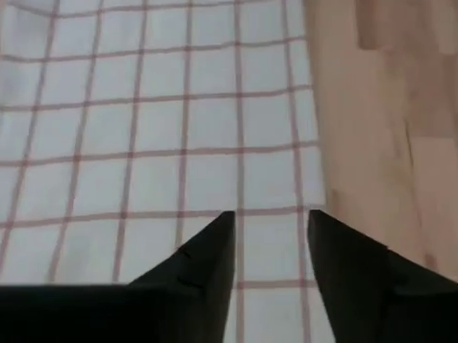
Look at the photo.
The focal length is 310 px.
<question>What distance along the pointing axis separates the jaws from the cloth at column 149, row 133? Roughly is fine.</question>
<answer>23 cm</answer>
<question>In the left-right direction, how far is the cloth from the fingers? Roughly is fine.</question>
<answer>12 cm to the left</answer>
